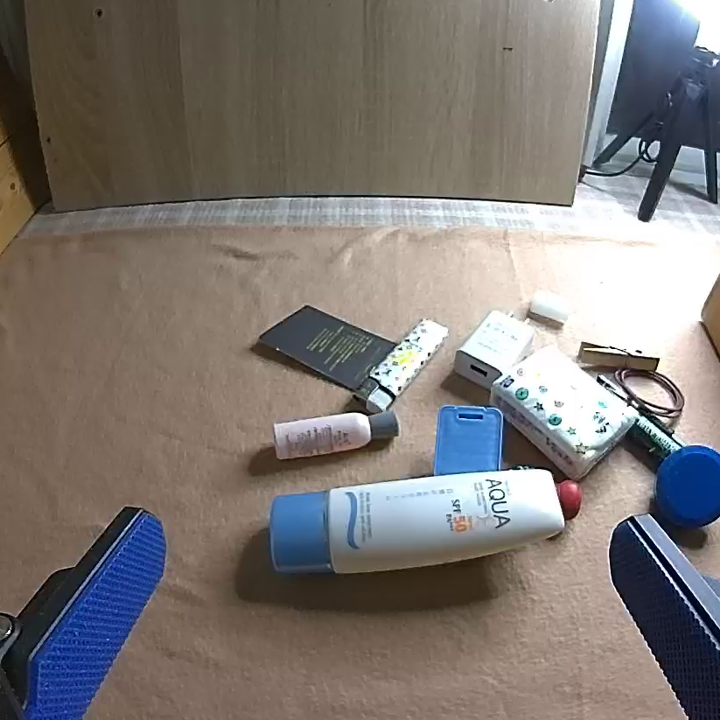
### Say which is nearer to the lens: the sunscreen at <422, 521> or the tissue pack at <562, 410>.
The sunscreen is in front.

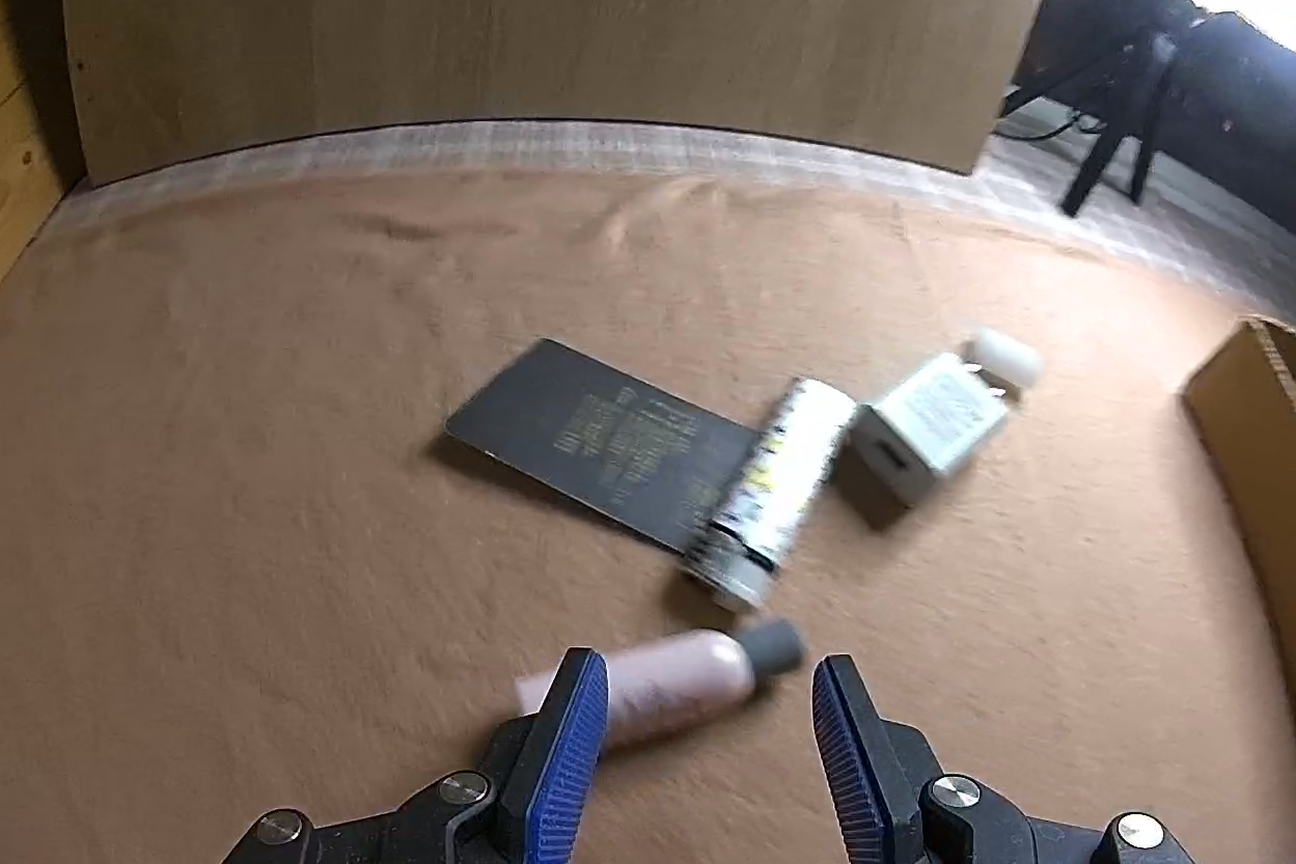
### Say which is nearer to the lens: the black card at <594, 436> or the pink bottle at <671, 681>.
The pink bottle is in front.

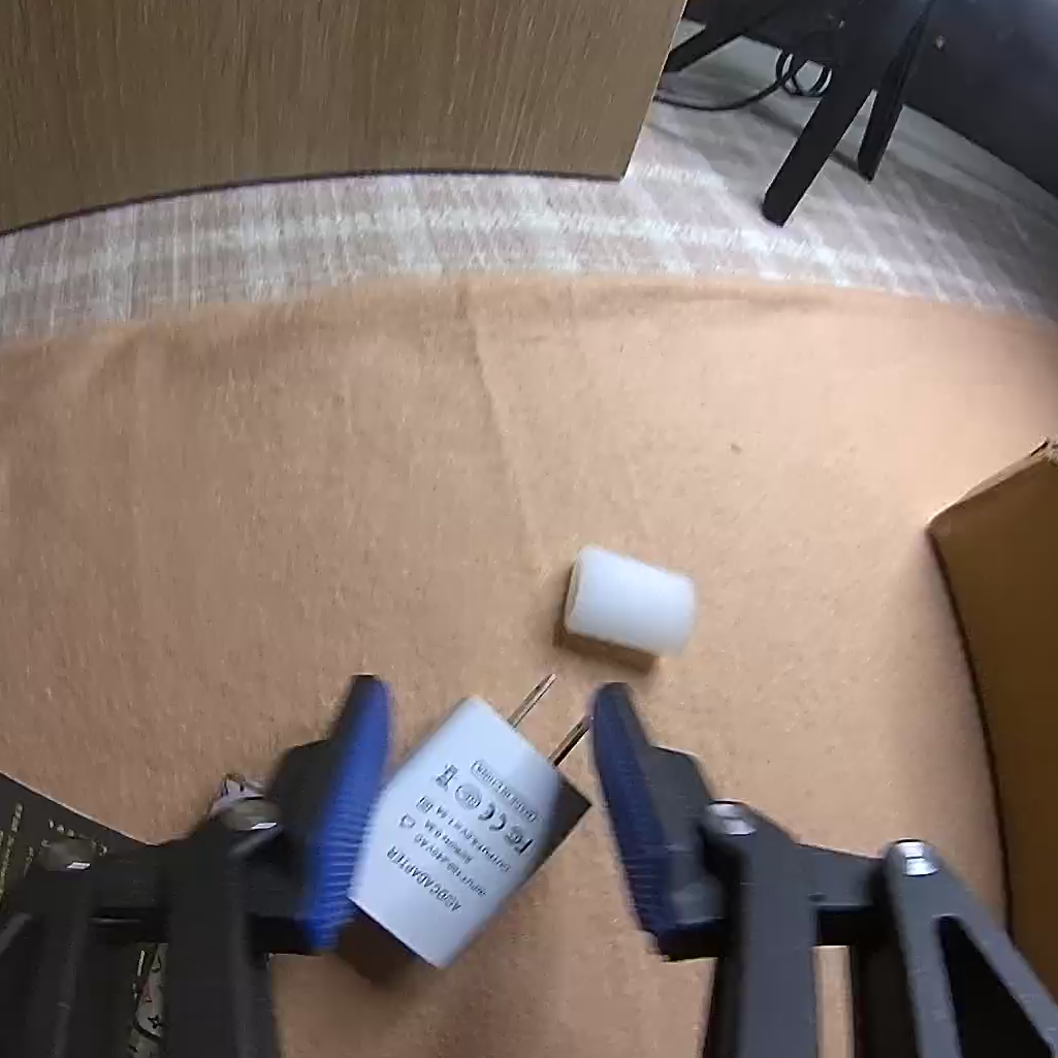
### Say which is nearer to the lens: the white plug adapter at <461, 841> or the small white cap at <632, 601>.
The white plug adapter is in front.

